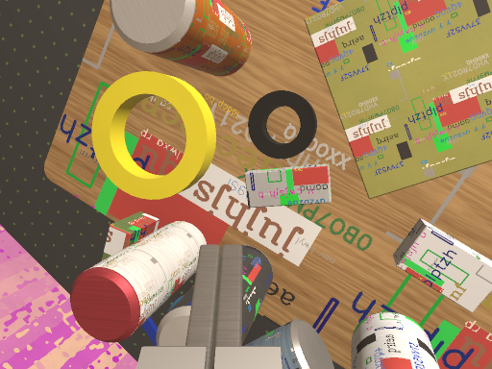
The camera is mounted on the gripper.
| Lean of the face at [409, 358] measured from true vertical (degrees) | 0° |
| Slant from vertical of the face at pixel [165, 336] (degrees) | 89° |
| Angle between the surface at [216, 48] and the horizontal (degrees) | 90° |
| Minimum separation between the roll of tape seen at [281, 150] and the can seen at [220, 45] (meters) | 0.034 meters |
